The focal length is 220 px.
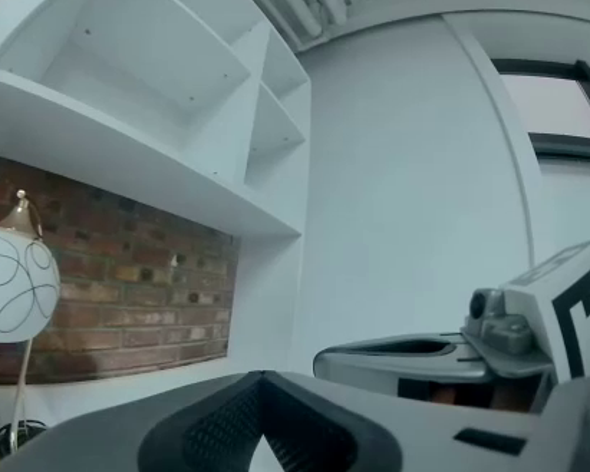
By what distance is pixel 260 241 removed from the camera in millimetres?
694

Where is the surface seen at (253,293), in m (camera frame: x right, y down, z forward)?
(-0.129, 0.181, 0.657)

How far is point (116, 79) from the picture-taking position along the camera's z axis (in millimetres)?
362

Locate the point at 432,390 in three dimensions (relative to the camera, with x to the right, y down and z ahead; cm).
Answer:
(7.0, 7.2, 8.3)

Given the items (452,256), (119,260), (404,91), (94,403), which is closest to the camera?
(94,403)

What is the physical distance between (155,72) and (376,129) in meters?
0.80

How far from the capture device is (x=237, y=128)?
438 mm

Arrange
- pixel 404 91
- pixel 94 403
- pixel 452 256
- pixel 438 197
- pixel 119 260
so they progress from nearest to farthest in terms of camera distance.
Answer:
pixel 94 403 → pixel 119 260 → pixel 452 256 → pixel 438 197 → pixel 404 91

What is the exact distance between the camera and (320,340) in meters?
0.63

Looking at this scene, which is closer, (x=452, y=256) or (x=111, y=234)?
(x=111, y=234)

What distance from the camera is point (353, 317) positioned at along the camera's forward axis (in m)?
0.63

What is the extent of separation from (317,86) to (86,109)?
1.20 metres

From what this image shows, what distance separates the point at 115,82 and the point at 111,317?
582mm

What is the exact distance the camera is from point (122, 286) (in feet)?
1.38

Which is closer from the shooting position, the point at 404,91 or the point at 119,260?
the point at 119,260

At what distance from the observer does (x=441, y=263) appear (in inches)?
23.70

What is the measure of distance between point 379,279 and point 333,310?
172mm

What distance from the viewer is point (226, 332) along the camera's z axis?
726 millimetres

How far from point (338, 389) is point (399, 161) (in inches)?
33.59

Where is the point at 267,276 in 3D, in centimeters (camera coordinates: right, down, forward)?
(-8.2, 12.3, 65.2)

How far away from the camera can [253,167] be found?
30.13 inches

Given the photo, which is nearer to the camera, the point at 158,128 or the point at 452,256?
the point at 158,128

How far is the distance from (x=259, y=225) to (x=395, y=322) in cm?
47.9
